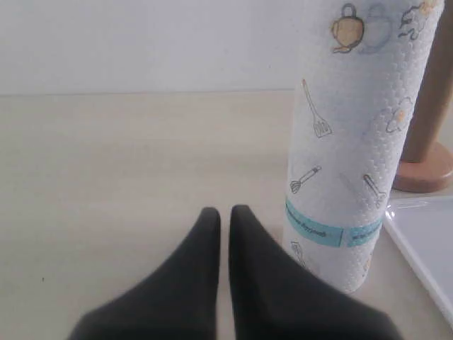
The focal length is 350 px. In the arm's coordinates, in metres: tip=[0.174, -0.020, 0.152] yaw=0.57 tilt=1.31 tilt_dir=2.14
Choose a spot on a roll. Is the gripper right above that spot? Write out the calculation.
Roll: at (354, 142)
Spot straight below the gripper: below the picture
Error right in the picture: about 0.079 m
Error up in the picture: about 0.106 m
Picture right, in the arm's axes = (cos(yaw), sin(yaw)) = (cos(0.57), sin(0.57)) = (0.842, 0.540)
Picture up, in the arm's axes = (-sin(yaw), cos(yaw)) = (-0.540, 0.842)
Move = error right * picture right + error up * picture up = 0.079 * (0.842, 0.540) + 0.106 * (-0.540, 0.842) = (0.009, 0.132) m
Target = tip + move = (0.174, -0.020) + (0.009, 0.132) = (0.183, 0.112) m
Distance to move = sqrt(0.009^2 + 0.132^2) = 0.132 m
Lined up (within 0.02 m)? 0.132 >= 0.02, so no
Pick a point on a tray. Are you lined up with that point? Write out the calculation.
Tray: at (432, 248)
Spot straight below the gripper: below the picture
Error right in the picture: about 0.203 m
Error up in the picture: about 0.150 m
Picture right, in the arm's axes = (cos(yaw), sin(yaw)) = (cos(0.57), sin(0.57)) = (0.842, 0.540)
Picture up, in the arm's axes = (-sin(yaw), cos(yaw)) = (-0.540, 0.842)
Move = error right * picture right + error up * picture up = 0.203 * (0.842, 0.540) + 0.150 * (-0.540, 0.842) = (0.090, 0.236) m
Target = tip + move = (0.174, -0.020) + (0.090, 0.236) = (0.264, 0.216) m
Distance to move = sqrt(0.090^2 + 0.236^2) = 0.253 m
Lined up (within 0.02 m)? 0.253 >= 0.02, so no
